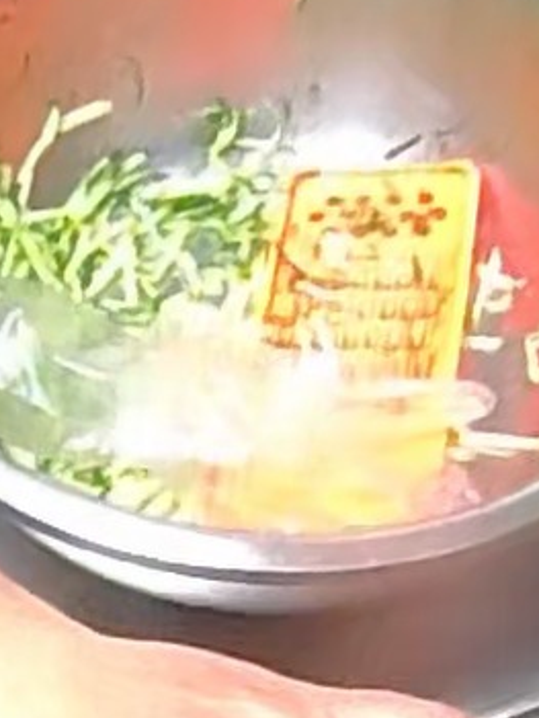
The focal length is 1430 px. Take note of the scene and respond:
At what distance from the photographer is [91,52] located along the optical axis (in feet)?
2.140

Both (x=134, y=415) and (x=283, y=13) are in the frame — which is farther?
(x=283, y=13)

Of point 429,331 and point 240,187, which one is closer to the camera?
point 429,331

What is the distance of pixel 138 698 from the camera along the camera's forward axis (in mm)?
272

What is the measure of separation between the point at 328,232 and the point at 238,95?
3.15 inches

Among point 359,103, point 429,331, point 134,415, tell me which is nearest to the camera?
point 134,415

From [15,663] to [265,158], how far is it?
0.440 m

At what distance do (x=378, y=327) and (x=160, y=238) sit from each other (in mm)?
113

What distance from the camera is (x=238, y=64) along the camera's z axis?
67.4cm

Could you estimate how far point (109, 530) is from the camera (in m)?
0.434

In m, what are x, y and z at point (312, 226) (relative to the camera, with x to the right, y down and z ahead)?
(0.019, -0.058, 0.662)

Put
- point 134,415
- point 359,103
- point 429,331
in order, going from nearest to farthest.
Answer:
point 134,415, point 429,331, point 359,103

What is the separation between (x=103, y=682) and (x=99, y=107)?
16.72 inches

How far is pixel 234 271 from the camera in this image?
2.141 feet

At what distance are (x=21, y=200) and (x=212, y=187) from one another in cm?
9.1

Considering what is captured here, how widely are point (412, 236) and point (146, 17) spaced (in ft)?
0.500

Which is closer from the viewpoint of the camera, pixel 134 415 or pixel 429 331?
pixel 134 415

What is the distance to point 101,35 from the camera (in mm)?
652

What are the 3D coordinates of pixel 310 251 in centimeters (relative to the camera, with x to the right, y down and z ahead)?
(1.7, -4.7, 65.3)

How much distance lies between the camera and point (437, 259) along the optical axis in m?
0.637

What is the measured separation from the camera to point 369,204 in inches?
26.27

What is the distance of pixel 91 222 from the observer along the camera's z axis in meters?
0.658

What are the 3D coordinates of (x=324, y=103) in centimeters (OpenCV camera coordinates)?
(2.4, -11.5, 68.2)
